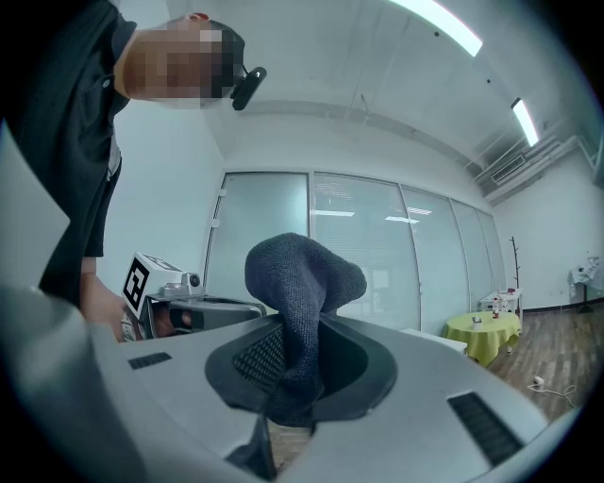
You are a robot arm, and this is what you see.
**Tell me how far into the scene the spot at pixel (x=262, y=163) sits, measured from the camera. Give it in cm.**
142.5 centimeters

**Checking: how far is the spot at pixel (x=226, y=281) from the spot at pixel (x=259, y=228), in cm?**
53.5 centimeters

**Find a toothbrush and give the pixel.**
No toothbrush visible

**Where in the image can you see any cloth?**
(x=305, y=283)

